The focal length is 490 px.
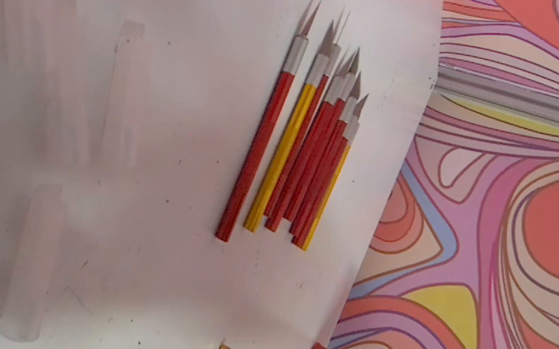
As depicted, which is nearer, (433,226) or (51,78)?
(51,78)

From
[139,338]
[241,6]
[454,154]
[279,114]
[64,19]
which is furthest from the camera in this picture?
[454,154]

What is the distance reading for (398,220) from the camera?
34.26 inches

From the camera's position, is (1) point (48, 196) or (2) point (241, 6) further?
(2) point (241, 6)

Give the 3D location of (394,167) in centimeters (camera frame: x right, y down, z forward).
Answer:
(15.8, -1.4, 77.1)

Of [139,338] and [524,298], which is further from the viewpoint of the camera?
[524,298]

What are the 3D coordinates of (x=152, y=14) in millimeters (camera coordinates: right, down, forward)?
(-43, -52, 158)

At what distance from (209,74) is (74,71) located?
7.9 cm

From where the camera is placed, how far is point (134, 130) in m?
0.172

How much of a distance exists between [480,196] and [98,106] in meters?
0.796

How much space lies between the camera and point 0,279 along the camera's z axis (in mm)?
138

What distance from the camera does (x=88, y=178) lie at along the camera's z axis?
15.9 cm

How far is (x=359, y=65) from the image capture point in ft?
1.354

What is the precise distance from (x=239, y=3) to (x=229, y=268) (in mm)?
160

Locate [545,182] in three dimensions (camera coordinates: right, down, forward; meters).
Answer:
(0.385, 0.004, 0.848)

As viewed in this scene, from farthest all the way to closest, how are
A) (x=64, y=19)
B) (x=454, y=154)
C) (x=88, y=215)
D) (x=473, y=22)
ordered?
(x=454, y=154)
(x=473, y=22)
(x=88, y=215)
(x=64, y=19)

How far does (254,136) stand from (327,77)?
0.284 feet

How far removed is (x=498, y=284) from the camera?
0.820 m

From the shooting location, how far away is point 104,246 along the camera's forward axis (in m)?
0.181

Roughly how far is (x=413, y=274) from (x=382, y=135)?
1.035 feet

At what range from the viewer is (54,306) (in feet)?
0.546

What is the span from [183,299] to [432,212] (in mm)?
663

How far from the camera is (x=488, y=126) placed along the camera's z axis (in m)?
0.886
